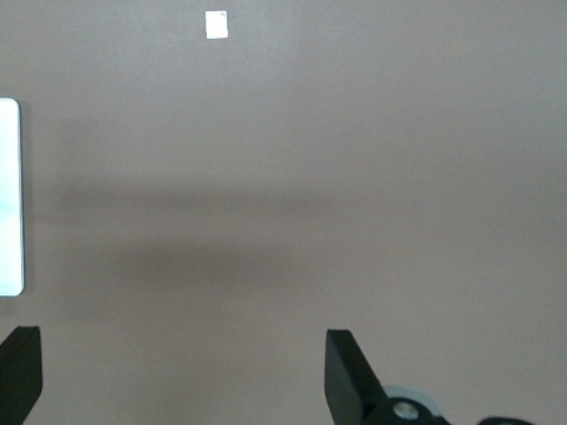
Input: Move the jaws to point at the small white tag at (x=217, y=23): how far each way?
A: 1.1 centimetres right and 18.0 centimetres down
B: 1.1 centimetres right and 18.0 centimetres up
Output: B: 1.1 centimetres right and 18.0 centimetres up
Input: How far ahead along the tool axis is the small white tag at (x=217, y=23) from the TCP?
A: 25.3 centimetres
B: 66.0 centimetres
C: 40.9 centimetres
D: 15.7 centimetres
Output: C: 40.9 centimetres
